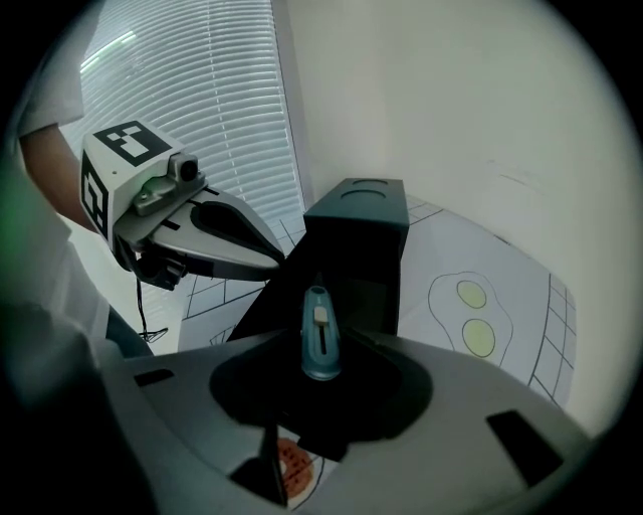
| d_depth(pixel [251, 227], pixel [221, 271]) | 27 mm. |
| the long black box at [354, 263] distance from viewpoint | 231 mm. |
| 3D dist the long black box at [354, 263] to pixel [202, 179] | 220 mm. |
| depth order pixel [202, 179] vs pixel [403, 126] - farther | Pixel [403, 126]. |
| nearer the camera, pixel [433, 306] or pixel [247, 176] | Pixel [433, 306]. |
| pixel [192, 161] distance to camera | 93 mm. |
| spatial distance pixel [221, 271] to pixel [403, 126] | 533 mm. |
